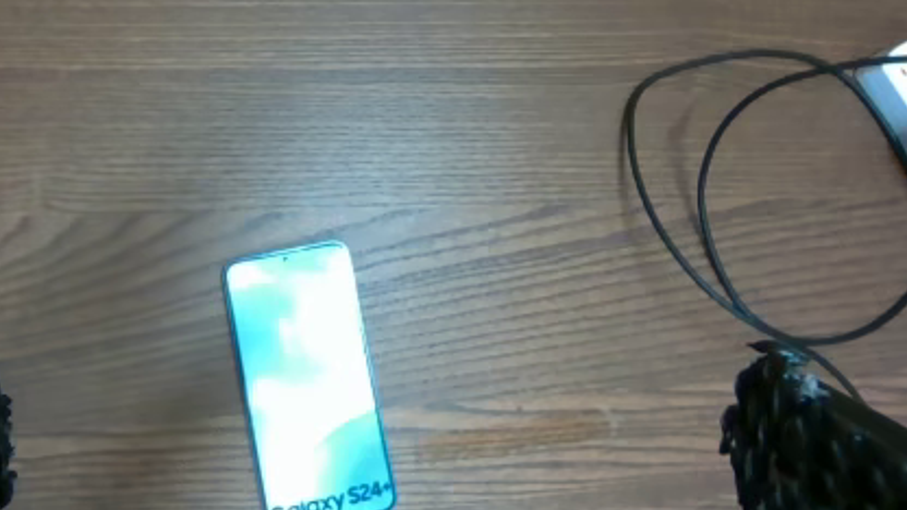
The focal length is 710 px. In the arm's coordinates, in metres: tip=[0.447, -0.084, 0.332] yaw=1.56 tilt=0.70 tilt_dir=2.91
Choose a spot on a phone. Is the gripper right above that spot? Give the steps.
Phone: at (293, 290)
Going straight down, the gripper lands at: (241, 333)
Gap right in the image ≈ 0.030 m
Gap up in the image ≈ 0.025 m
Image right, in the arm's axes = (cos(yaw), sin(yaw)) = (cos(1.56), sin(1.56)) = (0.011, 1.000)
Image up, in the arm's axes = (-sin(yaw), cos(yaw)) = (-1.000, 0.011)
Move = gap right × image right + gap up × image up = 0.030 × (0.011, 1.000) + 0.025 × (-1.000, 0.011) = (-0.025, 0.030) m
Goal = tip + move = (0.447, -0.084) + (-0.025, 0.030) = (0.422, -0.054) m
Distance to move = √((-0.025)² + 0.030²) = 0.039 m
Lined up (within 0.02 m)? 0.039 ≥ 0.02, so no
